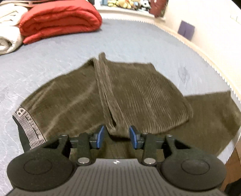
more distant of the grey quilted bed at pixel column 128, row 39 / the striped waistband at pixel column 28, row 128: The grey quilted bed.
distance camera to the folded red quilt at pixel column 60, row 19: 50 cm.
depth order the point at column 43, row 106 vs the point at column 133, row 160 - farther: The point at column 43, row 106.
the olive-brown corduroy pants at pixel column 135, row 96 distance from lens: 25 cm.
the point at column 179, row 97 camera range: 27 cm.
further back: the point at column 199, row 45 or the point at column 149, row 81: The point at column 199, row 45.
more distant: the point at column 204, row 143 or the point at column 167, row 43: The point at column 167, row 43.
